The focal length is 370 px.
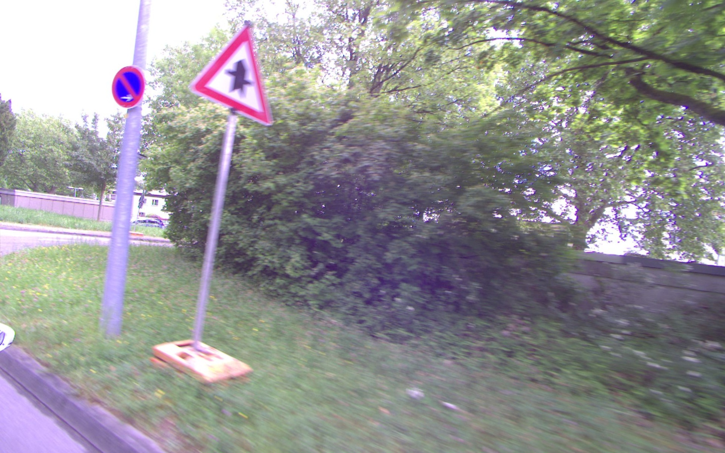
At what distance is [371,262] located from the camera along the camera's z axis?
6.07 m

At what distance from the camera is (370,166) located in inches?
213

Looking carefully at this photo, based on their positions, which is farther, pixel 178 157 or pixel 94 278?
pixel 178 157

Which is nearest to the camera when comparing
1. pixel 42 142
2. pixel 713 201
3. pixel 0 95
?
pixel 713 201

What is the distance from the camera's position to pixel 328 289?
570 centimetres

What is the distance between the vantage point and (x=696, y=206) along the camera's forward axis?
2062 centimetres

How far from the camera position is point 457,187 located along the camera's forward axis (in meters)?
5.27

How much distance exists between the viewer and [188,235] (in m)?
10.3

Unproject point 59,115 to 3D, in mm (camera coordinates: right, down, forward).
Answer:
(-58469, -22342, 71473)

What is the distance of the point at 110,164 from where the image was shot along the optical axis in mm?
23291

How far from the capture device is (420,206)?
566 cm

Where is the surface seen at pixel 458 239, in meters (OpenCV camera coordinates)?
(1.30, 0.04, 5.12)

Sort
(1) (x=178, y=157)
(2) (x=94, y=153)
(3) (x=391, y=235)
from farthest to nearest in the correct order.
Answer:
(2) (x=94, y=153) → (1) (x=178, y=157) → (3) (x=391, y=235)

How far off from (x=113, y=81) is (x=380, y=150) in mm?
3325

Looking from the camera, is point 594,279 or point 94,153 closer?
point 594,279

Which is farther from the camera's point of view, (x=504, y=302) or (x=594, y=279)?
(x=594, y=279)

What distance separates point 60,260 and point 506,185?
27.8 feet

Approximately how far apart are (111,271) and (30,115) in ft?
291

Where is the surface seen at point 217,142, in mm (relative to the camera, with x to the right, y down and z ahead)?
(-3077, -1907, 7807)

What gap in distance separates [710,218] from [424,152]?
23.1 meters

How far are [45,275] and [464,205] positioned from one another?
6368 millimetres

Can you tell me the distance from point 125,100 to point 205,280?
14.4 feet

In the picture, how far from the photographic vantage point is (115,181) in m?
23.4
